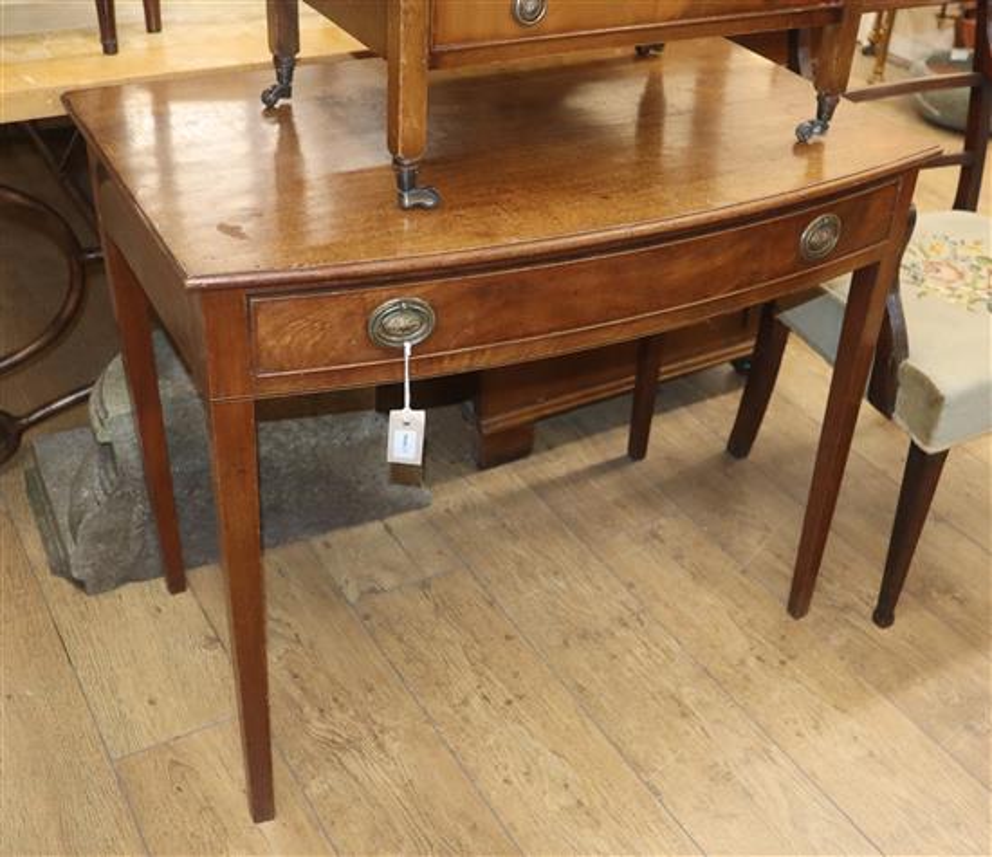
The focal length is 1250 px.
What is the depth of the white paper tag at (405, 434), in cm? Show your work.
Endpoints: (407, 408), (404, 465)
Physical span ≈ 5.8 cm
Span in pixels = √((407 - 404)² + (465 - 408)²) = 57 px
Distance = focal length × physical span / span in pixels = 1250 × 5.8 / 57 = 127.2 cm
